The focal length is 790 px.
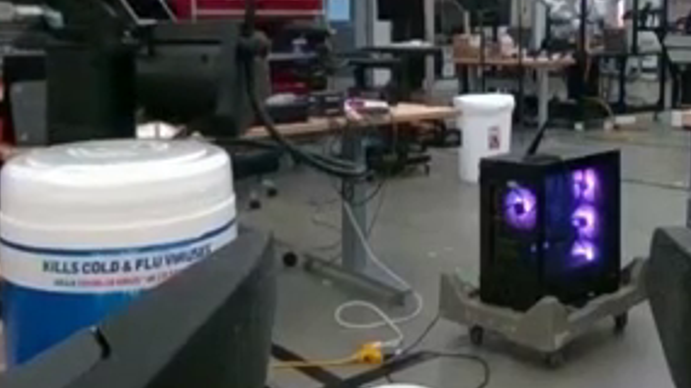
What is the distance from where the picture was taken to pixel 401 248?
3419mm

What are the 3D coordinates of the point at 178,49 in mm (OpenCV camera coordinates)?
(-104, -91, 491)

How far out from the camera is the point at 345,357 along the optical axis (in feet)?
7.998

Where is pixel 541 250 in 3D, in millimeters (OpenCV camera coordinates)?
(547, 156, 2178)

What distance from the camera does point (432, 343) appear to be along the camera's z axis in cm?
248.9

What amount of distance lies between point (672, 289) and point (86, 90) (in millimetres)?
450

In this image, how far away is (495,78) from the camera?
4817 millimetres

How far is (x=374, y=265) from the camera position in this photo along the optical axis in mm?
2998

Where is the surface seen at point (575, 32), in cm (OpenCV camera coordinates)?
(146.2, -102.2, 483.9)

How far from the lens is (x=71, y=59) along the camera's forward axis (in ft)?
1.613

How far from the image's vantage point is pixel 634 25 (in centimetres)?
470.3

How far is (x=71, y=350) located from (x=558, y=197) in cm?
221.9

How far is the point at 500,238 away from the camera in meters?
2.282

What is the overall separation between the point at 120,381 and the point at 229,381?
0.022 metres

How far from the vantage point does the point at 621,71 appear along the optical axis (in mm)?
4671

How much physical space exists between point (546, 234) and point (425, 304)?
2.441ft

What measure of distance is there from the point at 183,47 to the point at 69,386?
446 mm
